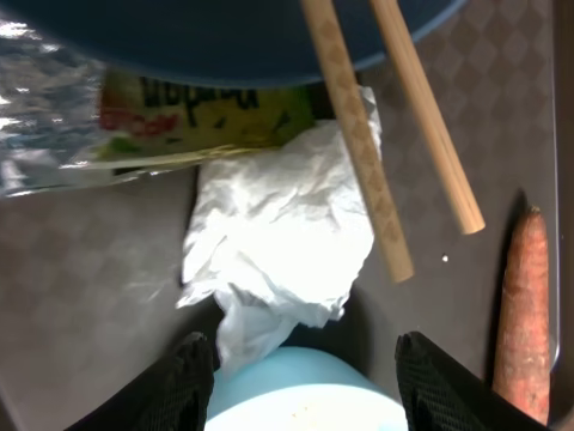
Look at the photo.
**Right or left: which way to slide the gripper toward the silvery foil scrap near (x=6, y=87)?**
Left, as far as I can tell.

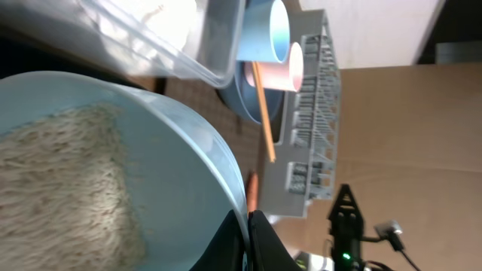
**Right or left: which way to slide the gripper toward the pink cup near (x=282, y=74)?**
Right, as far as I can tell.

